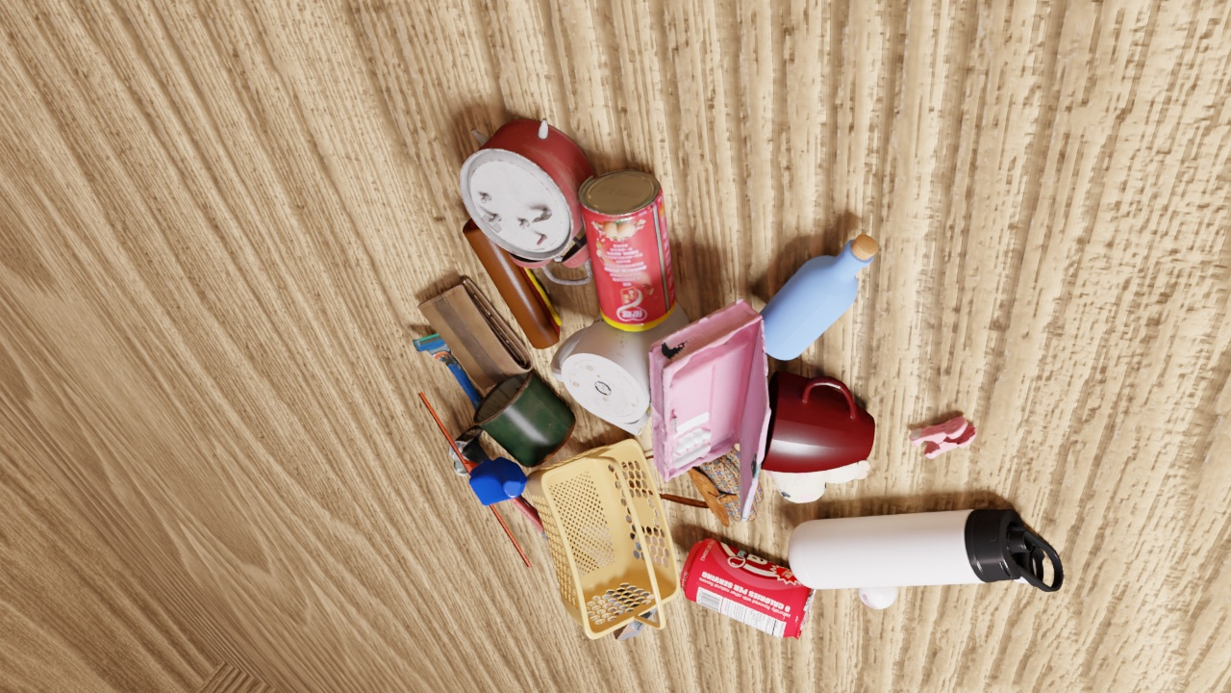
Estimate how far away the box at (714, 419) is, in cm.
75.1
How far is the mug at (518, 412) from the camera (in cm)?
97.8
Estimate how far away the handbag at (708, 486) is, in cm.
96.4
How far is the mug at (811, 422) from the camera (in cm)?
75.3
